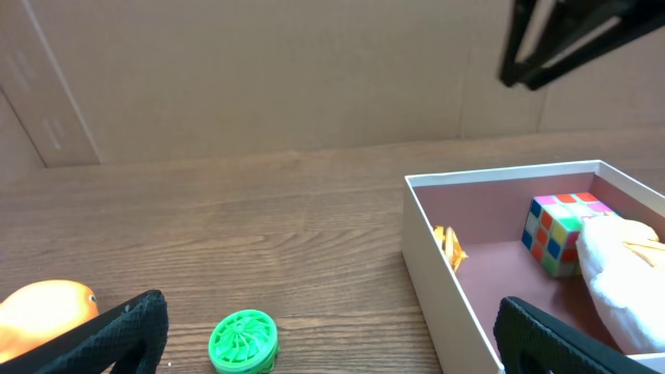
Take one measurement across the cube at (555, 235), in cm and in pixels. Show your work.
Actual size ≈ 8.1 cm
Endpoints: (539, 262), (583, 192)
Size in the image = √((583 - 539)² + (262 - 192)²) = 83 px
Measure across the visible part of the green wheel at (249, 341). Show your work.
Actual size ≈ 5.3 cm
Endpoints: (209, 341), (277, 341)
Size in the image = 277 - 209 = 68 px
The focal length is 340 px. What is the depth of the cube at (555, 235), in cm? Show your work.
Distance = focal length · actual size / size in the image = 340 · 8.1 / 83 = 33.2 cm
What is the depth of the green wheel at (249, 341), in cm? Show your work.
Distance = focal length · actual size / size in the image = 340 · 5.3 / 68 = 26.5 cm
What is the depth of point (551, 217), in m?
0.308
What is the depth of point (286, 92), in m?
0.558
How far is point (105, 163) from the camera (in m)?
0.616
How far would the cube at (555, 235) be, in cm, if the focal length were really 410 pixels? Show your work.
Distance = focal length · actual size / size in the image = 410 · 8.1 / 83 = 40.0 cm
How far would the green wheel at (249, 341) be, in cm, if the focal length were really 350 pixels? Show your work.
Distance = focal length · actual size / size in the image = 350 · 5.3 / 68 = 27.3 cm
